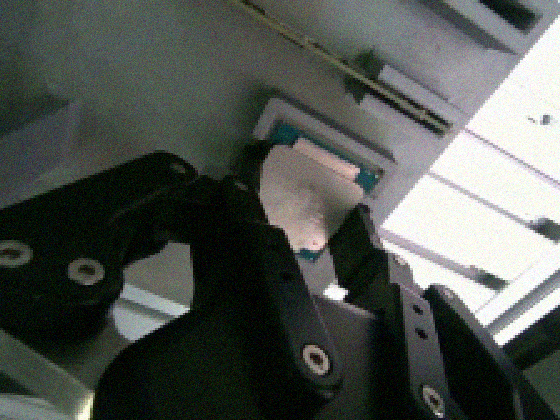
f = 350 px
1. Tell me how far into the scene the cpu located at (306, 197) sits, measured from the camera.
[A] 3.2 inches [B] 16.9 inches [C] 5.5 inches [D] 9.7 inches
[C] 5.5 inches
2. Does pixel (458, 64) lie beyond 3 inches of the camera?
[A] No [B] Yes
[B] Yes
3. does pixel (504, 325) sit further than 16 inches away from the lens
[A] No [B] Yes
[A] No
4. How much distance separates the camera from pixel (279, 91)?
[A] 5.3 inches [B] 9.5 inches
[A] 5.3 inches
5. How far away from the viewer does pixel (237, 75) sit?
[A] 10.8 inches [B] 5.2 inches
[B] 5.2 inches
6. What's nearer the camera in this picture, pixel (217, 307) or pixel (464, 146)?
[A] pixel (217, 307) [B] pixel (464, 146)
[A] pixel (217, 307)
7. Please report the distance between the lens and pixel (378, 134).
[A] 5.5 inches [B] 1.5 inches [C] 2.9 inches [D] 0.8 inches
[A] 5.5 inches
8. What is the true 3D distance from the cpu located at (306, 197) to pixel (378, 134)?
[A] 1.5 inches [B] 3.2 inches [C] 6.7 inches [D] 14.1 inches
[A] 1.5 inches
